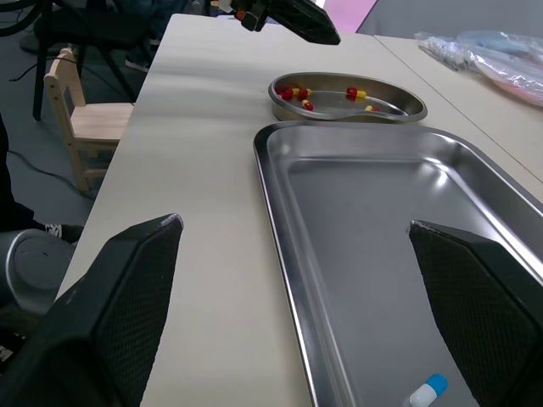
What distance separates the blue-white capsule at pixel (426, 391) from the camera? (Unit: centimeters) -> It's 15.5 centimeters away.
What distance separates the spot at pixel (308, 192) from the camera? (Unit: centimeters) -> It's 26.1 centimeters away.
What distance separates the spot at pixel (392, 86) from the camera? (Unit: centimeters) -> It's 40.7 centimeters away.
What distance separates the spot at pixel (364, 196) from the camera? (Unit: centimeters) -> It's 27.4 centimeters away.
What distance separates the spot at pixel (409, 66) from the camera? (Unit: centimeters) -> It's 58.5 centimeters away.
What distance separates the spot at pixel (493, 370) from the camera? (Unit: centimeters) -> It's 6.5 centimeters away.
